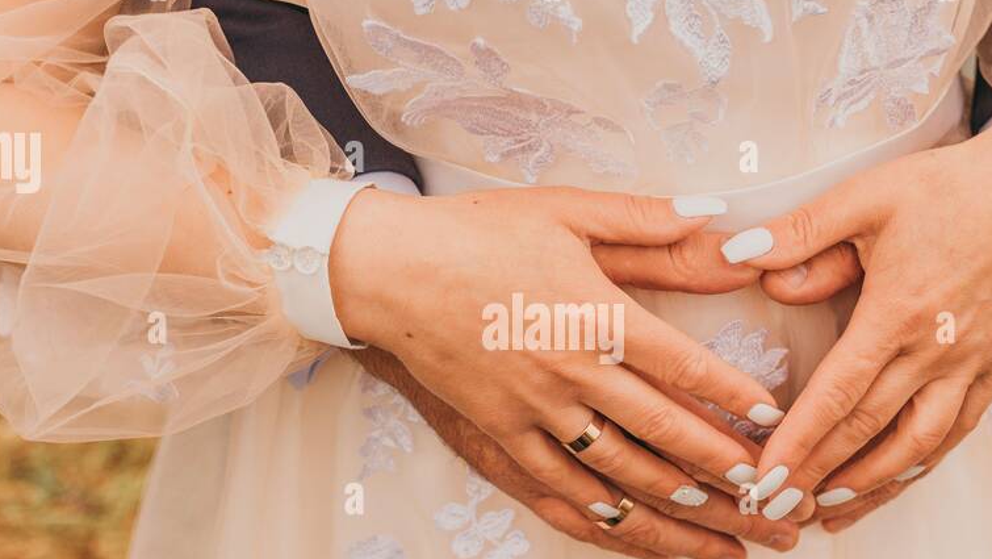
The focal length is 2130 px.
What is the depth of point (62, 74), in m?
0.845
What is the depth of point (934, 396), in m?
0.837
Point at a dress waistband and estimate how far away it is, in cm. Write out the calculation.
Pixel: (765, 192)
Edges: (427, 192), (961, 120)
Span in pixels = √((961 − 427)² + (192 − 120)²) = 539 px
Real span ≈ 21.5 cm
Distance from the camera = focal length × real span / span in pixels = 2130 × 21.5 / 539 = 85.0 cm
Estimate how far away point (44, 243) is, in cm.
81.9
